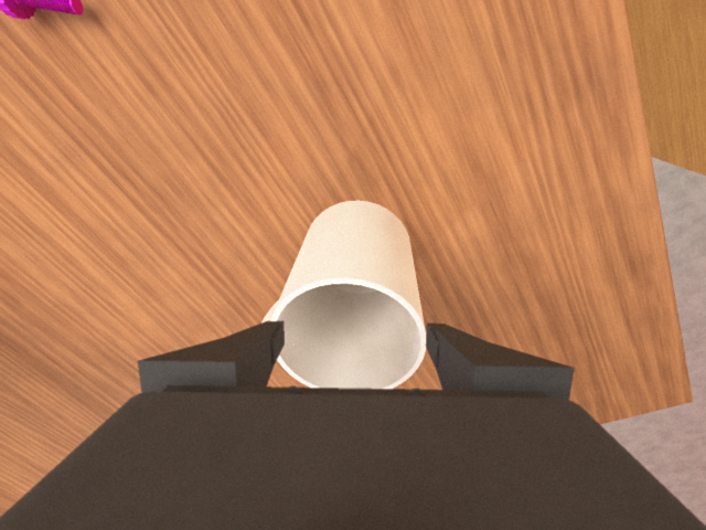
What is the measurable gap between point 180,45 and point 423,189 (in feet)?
0.620

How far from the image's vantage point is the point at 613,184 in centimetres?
24.7

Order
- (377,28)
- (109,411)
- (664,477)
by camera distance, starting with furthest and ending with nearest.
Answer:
(664,477) → (109,411) → (377,28)

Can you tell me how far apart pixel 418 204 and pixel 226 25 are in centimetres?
17.4

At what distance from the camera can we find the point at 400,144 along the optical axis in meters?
0.242

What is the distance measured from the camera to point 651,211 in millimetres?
255

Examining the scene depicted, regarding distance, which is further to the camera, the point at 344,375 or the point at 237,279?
the point at 237,279

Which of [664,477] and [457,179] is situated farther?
[664,477]

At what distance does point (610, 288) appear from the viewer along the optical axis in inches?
11.45

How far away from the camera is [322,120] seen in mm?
238

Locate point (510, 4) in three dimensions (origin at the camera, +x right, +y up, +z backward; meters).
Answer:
(0.092, 0.152, -0.199)

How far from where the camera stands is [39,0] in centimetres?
19.9

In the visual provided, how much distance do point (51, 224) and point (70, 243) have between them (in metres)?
0.020

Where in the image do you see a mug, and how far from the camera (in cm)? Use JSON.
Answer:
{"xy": [352, 315], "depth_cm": 28.0}

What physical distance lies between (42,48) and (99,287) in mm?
198

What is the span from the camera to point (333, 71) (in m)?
0.222

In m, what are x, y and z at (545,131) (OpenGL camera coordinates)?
(0.131, 0.091, -0.232)

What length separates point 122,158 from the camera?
26.1 centimetres
